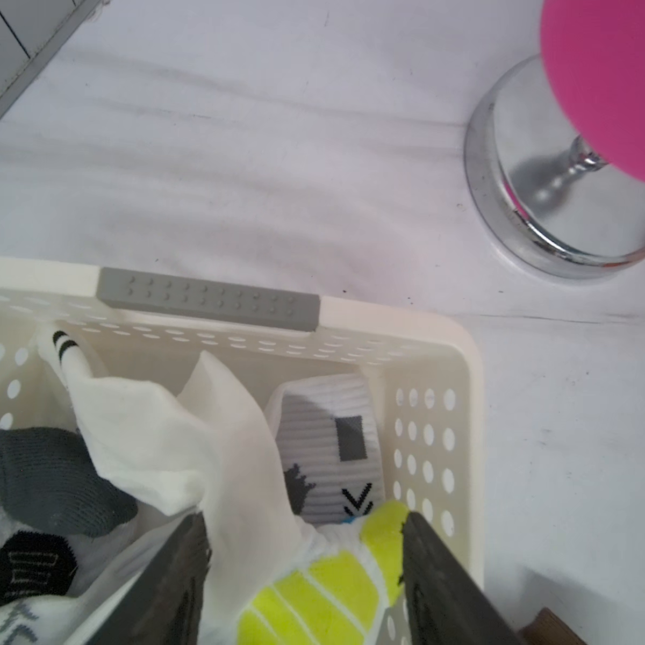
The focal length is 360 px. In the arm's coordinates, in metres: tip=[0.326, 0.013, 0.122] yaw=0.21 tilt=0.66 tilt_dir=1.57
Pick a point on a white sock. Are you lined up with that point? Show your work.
White sock: at (318, 410)
Where the gripper would land if it went straight down: (260, 456)
Gap right in the picture ≈ 0.027 m
Gap up in the picture ≈ 0.024 m
Picture right, in the arm's axes = (cos(yaw), sin(yaw)) = (cos(0.21), sin(0.21)) = (0.978, 0.208)
Picture up, in the arm's axes = (-sin(yaw), cos(yaw)) = (-0.208, 0.978)
Move = gap right × picture right + gap up × picture up = 0.027 × (0.978, 0.208) + 0.024 × (-0.208, 0.978) = (0.021, 0.029) m
New position = tip + move = (0.326, 0.013) + (0.021, 0.029) = (0.347, 0.042) m
Distance to move = √(0.021² + 0.029²) = 0.036 m
Lined up (within 0.02 m)? 0.036 ≥ 0.02, so no
